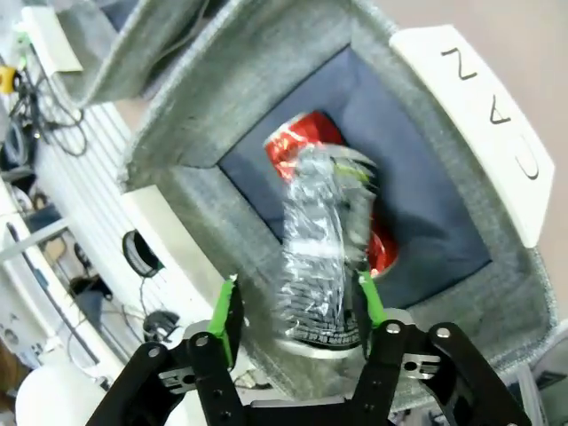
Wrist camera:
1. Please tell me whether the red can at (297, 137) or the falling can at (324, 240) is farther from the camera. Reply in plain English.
Between the falling can at (324, 240) and the red can at (297, 137), the one that lies farther from the camera is the red can.
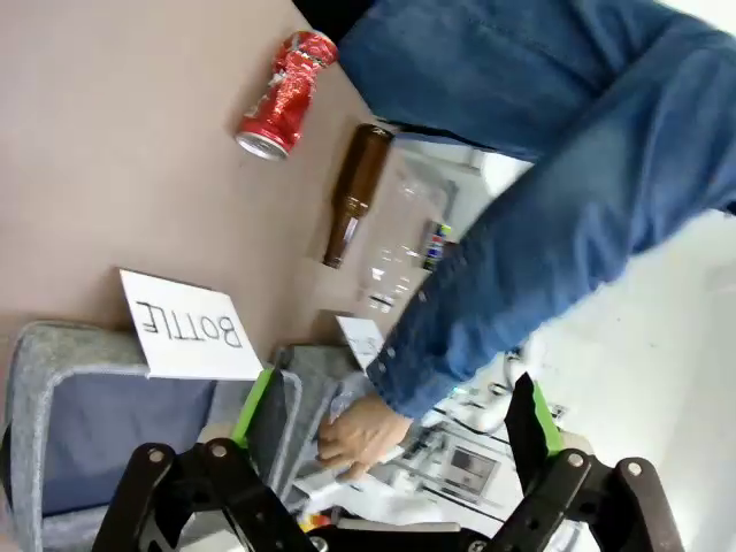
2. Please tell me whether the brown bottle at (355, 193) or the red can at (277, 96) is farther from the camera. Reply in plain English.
Between the red can at (277, 96) and the brown bottle at (355, 193), the one that lies farther from the camera is the brown bottle.
